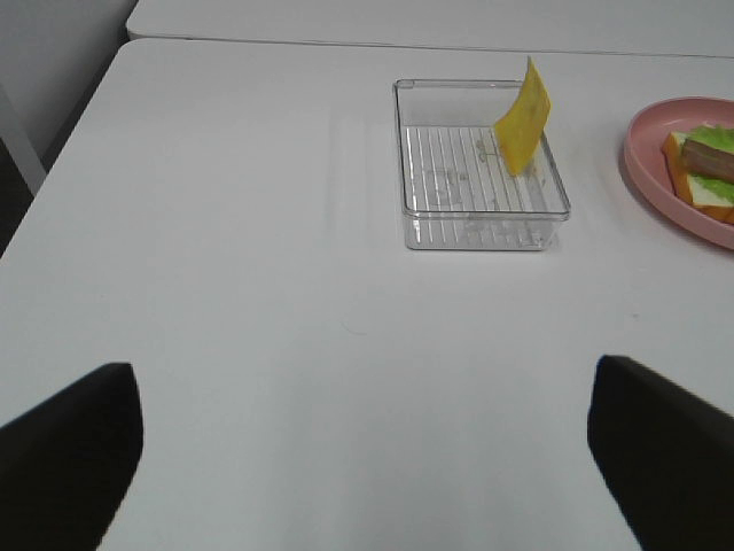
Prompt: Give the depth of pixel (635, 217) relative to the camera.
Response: 0.514 metres

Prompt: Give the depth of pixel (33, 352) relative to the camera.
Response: 0.401 metres

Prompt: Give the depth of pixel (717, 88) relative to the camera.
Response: 0.656 metres

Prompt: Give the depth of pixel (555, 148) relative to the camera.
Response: 0.577 metres

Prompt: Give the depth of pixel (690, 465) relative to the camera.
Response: 0.090 metres

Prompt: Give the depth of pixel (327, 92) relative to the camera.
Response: 0.627 metres

